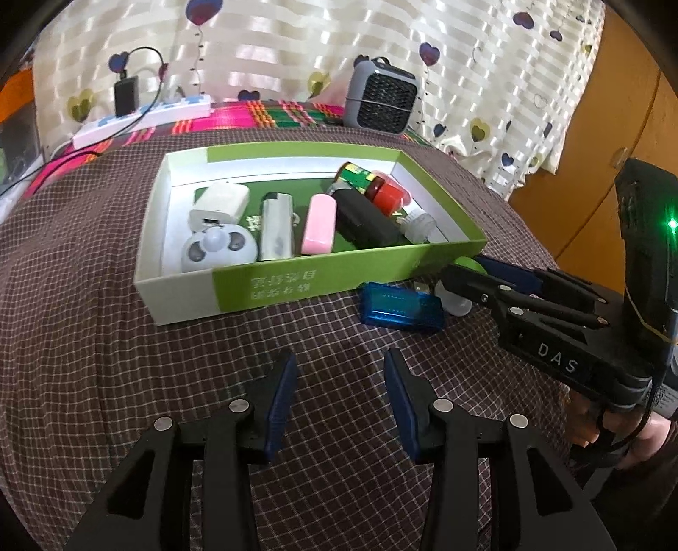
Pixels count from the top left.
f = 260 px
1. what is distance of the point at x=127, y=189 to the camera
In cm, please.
It's about 17.2 centimetres away.
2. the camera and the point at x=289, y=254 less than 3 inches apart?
no
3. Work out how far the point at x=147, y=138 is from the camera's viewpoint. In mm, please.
243 millimetres or so.
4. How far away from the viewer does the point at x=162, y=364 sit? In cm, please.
It's about 10.6 centimetres away.
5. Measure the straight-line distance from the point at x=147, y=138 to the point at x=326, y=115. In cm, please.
approx 32.2 centimetres
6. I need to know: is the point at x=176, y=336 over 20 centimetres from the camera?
no
